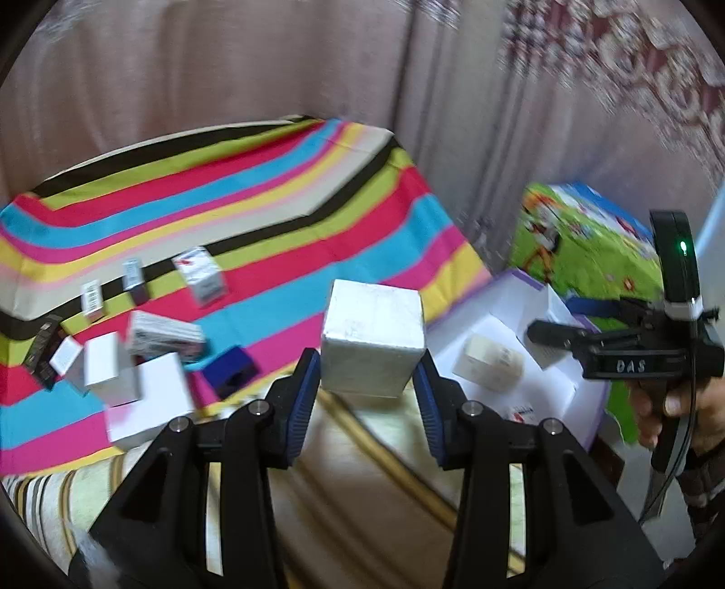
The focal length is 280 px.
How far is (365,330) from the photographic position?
10.3 cm

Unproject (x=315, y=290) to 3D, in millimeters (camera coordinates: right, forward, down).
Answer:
(-63, 337, 10)

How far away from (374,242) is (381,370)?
1.090ft

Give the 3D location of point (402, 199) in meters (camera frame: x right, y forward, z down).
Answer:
(0.060, 0.456, -0.140)

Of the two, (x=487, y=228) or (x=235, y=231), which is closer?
(x=235, y=231)

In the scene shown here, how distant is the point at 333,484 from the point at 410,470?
42 mm

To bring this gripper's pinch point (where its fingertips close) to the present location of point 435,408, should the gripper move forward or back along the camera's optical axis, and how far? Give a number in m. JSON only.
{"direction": "back", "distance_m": 0.052}

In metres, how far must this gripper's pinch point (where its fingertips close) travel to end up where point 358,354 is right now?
0.027

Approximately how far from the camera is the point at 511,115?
78.1 centimetres

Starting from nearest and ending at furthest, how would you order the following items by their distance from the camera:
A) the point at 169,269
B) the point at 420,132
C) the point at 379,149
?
the point at 169,269 → the point at 379,149 → the point at 420,132

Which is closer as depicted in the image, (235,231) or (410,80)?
(235,231)

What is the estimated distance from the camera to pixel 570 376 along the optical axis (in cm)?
39.2

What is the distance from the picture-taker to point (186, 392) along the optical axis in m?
0.173

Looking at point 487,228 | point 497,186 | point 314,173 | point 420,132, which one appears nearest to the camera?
point 314,173

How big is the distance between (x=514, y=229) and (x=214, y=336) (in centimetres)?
111.7

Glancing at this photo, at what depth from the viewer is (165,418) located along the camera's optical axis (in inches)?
5.91

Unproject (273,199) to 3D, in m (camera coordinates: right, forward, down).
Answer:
(-0.185, 0.518, -0.164)

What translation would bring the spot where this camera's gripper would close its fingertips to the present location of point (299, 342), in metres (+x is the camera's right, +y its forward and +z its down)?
(-0.068, 0.144, 0.027)

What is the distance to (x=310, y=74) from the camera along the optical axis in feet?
1.808

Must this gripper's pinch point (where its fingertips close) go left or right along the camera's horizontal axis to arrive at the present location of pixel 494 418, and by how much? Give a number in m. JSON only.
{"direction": "right", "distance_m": 0.037}

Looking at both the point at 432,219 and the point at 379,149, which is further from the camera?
the point at 379,149

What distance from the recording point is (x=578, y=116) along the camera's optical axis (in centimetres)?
65.3

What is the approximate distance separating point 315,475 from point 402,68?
0.758m

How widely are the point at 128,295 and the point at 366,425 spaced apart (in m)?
0.345

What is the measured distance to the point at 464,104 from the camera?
2.511 ft

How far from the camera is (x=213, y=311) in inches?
11.21

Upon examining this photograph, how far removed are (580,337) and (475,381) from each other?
26.3 cm
